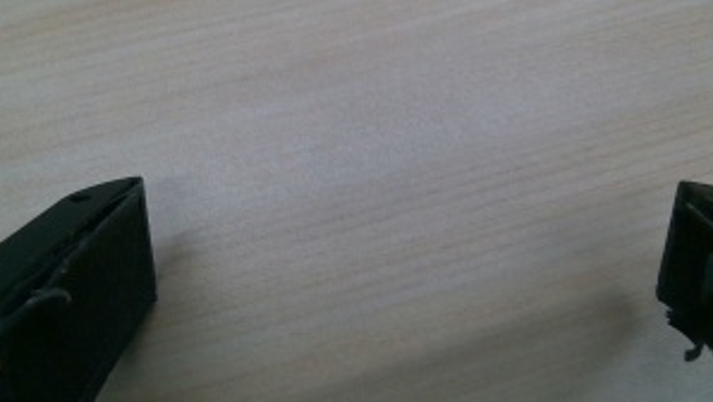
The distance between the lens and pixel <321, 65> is 116 mm.
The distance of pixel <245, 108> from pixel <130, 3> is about 40 mm.
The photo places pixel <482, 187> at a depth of 108 mm.
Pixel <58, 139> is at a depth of 108 mm.
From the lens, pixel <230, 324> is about 98 mm away.
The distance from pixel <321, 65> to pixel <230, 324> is 58 mm.
